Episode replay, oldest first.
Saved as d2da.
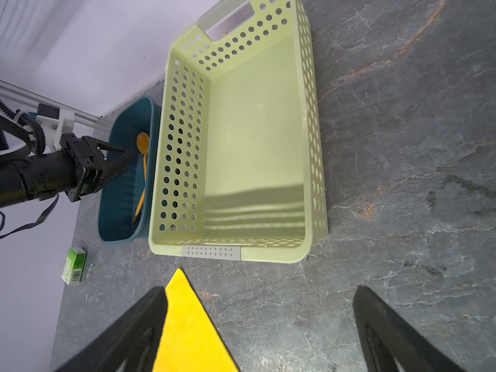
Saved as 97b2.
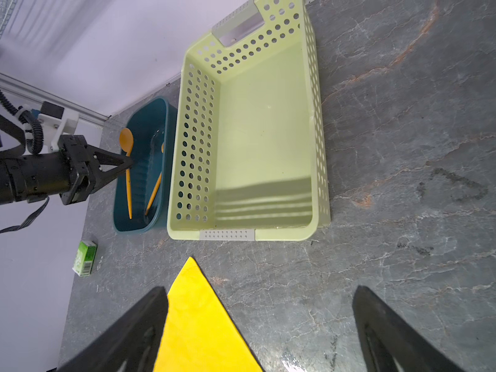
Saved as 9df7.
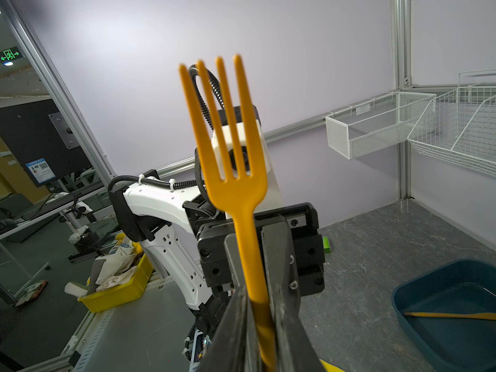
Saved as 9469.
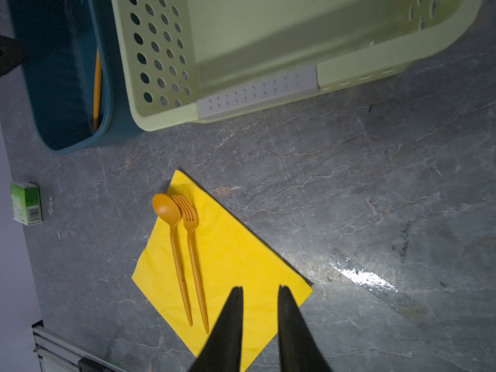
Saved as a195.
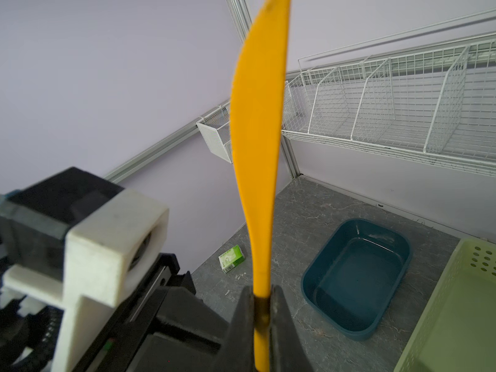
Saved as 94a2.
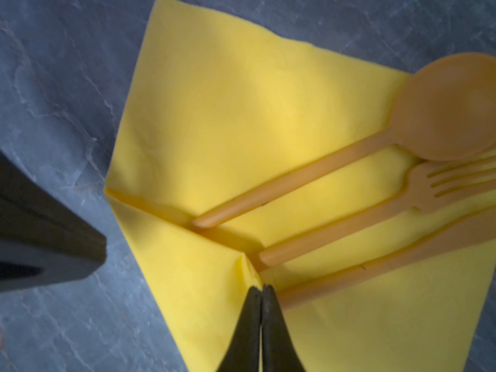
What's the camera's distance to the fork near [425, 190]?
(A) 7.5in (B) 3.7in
B
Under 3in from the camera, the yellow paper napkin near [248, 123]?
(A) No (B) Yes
A
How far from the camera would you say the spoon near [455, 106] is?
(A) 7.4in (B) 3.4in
B
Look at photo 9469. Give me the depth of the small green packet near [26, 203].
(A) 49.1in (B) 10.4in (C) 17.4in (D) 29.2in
C
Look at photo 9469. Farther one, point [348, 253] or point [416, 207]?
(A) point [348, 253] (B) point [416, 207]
A
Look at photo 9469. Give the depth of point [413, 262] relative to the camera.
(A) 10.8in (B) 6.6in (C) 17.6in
B
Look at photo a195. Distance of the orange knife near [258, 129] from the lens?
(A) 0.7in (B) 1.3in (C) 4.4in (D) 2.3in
D
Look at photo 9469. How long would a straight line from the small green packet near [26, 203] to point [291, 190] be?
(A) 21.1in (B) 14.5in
A
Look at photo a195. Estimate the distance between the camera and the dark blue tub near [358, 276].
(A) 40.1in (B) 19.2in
B
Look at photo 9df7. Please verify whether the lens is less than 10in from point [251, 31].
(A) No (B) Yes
A
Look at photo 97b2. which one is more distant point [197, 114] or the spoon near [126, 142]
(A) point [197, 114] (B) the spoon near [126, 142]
B
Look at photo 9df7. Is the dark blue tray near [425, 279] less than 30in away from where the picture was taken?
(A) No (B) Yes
B
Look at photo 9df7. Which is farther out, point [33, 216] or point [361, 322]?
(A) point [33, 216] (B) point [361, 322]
A
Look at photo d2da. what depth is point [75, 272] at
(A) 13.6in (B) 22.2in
B
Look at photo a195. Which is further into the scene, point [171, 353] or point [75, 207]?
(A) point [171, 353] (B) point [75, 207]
A
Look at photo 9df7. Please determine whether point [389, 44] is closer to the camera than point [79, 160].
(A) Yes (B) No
A
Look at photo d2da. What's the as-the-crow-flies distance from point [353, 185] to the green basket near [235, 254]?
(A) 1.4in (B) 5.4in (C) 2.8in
B
